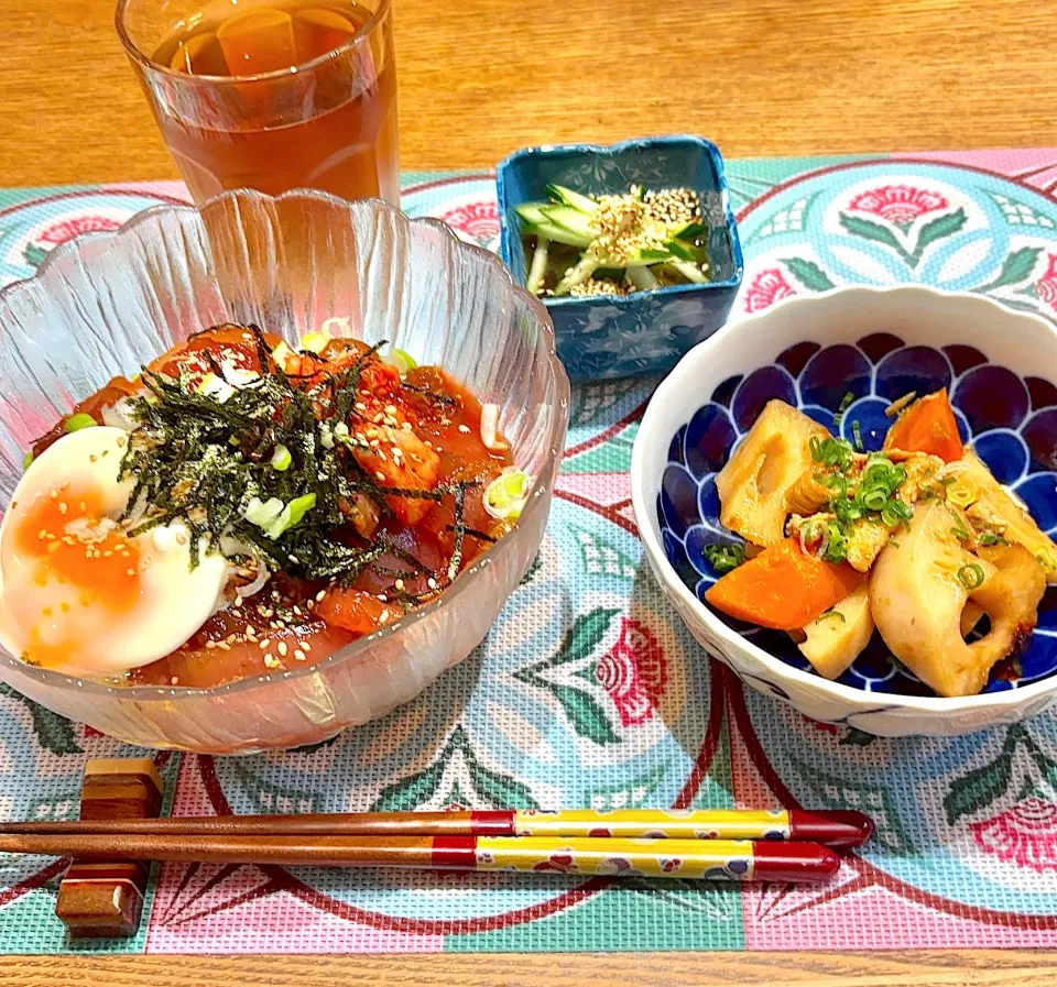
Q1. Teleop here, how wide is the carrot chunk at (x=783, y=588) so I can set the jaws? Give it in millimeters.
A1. 23mm.

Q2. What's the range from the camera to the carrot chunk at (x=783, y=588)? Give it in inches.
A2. 15.0in.

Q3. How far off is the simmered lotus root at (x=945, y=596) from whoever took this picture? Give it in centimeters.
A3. 37.3cm.

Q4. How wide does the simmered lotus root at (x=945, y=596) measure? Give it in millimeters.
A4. 44mm.

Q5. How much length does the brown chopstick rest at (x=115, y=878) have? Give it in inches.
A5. 1.8in.

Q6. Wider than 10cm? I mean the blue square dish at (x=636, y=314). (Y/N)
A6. N.

